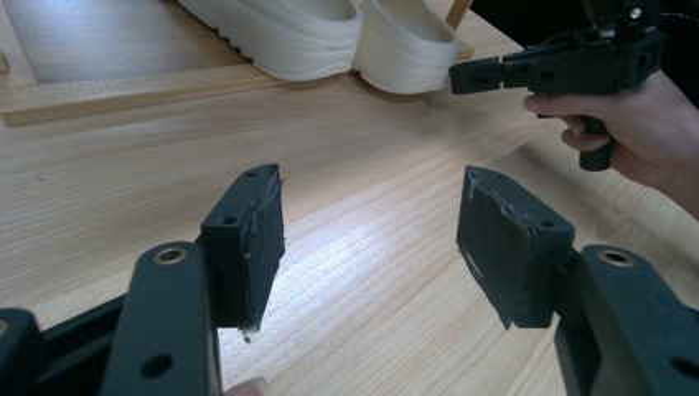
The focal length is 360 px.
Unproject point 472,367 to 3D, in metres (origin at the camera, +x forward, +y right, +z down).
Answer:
(0.189, 0.065, 0.090)

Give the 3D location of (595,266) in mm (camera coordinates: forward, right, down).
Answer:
(68, 47, 13)

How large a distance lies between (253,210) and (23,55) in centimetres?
24.0

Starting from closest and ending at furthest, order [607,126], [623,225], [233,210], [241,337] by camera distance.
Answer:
1. [233,210]
2. [241,337]
3. [607,126]
4. [623,225]

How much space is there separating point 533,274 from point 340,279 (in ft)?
0.429

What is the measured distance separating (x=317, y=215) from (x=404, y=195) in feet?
0.232

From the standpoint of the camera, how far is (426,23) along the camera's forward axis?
343mm

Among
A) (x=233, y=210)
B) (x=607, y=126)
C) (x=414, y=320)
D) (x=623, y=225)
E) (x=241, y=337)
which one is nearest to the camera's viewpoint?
(x=233, y=210)

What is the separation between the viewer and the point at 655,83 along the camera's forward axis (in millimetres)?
250

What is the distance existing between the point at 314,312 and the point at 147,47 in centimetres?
23.4

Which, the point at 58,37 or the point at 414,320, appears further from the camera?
the point at 58,37

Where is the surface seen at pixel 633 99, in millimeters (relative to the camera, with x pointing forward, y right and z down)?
(252, 202, -70)

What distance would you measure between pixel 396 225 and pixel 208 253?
0.170 m

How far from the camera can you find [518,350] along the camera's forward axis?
0.205 m

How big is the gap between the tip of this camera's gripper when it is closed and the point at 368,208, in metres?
0.131

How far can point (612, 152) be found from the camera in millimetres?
293

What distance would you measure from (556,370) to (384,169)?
0.543 ft

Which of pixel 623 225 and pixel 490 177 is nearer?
pixel 490 177

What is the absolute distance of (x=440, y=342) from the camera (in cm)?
19.3

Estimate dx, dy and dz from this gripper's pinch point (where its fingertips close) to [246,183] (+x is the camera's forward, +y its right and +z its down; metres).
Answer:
(-0.011, -0.033, 0.001)

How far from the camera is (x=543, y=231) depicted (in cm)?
7.6

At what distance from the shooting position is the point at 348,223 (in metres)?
0.225

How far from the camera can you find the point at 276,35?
25.7cm

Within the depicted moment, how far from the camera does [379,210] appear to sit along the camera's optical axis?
0.791 feet

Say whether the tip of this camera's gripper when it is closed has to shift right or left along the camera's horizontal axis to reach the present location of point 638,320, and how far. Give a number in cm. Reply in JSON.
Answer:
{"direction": "right", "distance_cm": 4.0}

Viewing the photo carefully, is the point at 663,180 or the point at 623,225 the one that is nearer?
the point at 663,180

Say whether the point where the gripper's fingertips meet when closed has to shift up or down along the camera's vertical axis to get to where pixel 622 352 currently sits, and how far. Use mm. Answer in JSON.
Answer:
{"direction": "down", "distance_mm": 27}
